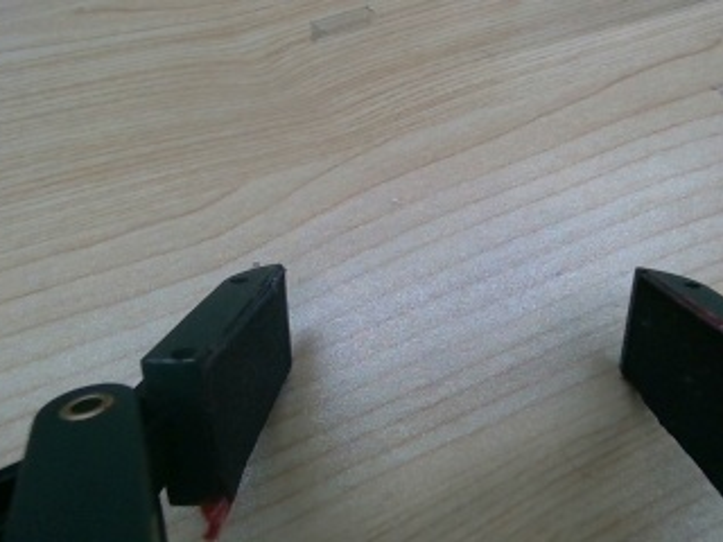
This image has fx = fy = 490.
the depth at pixel <690, 177> in cm?
=> 12.2 cm.
I want the one farther from the camera, pixel <272, 177> or pixel <493, 398>.
=> Pixel <272, 177>.
Can you tell me whether pixel <159, 321> or pixel <326, 136> is closer to the camera?
=> Pixel <159, 321>.
What's the camera depth reading for pixel <595, 118> in cm?
=> 13.4 cm.
Depth of pixel <213, 233> from the viewer in cm?
=> 12.6 cm.
